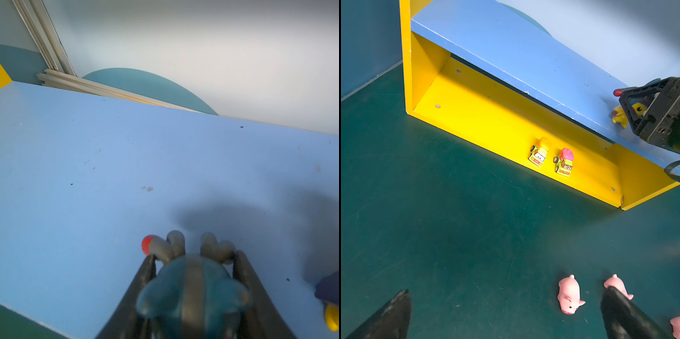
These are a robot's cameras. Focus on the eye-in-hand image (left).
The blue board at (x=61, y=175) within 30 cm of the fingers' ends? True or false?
True.
